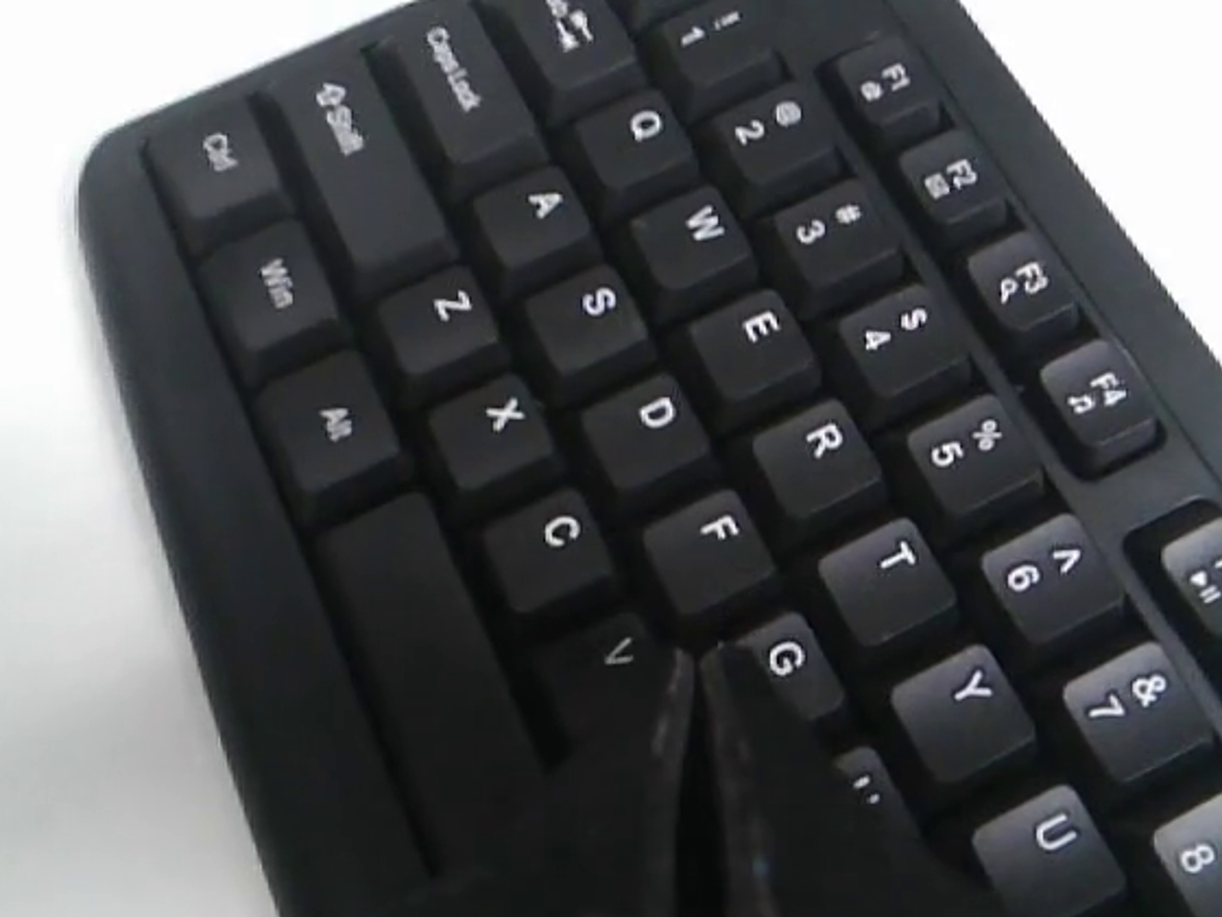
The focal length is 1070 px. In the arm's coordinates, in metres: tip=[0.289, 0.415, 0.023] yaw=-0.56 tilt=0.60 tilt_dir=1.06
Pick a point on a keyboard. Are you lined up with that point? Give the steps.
Keyboard: at (564, 339)
Spot straight below the gripper: (694, 780)
Gap right in the picture ≈ -0.020 m
Gap up in the picture ≈ 0.060 m
Picture right, in the arm's axes = (cos(yaw), sin(yaw)) = (cos(-0.56), sin(-0.56)) = (0.847, -0.531)
Picture up, in the arm's axes = (-sin(yaw), cos(yaw)) = (0.531, 0.847)
Move = gap right × picture right + gap up × picture up = -0.020 × (0.847, -0.531) + 0.060 × (0.531, 0.847) = (0.015, 0.061) m
Target = tip + move = (0.289, 0.415) + (0.015, 0.061) = (0.304, 0.476) m
Distance to move = √(0.015² + 0.061²) = 0.063 m
Lined up (within 0.02 m)? 0.063 ≥ 0.02, so no
